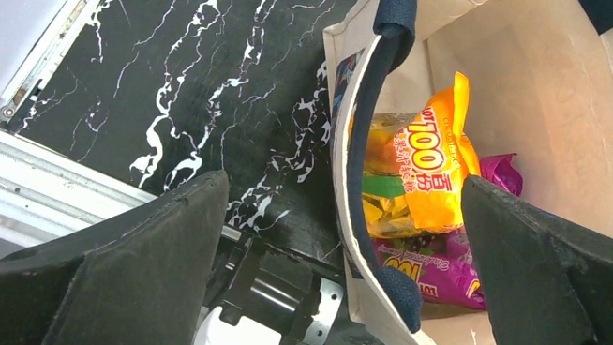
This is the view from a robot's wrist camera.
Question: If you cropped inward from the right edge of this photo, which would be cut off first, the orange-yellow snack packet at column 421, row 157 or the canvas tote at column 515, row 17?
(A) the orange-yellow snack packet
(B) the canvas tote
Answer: B

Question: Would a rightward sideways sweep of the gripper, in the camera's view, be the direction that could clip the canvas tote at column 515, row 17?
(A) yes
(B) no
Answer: A

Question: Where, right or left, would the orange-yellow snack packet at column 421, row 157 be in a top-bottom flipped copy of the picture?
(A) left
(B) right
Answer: B

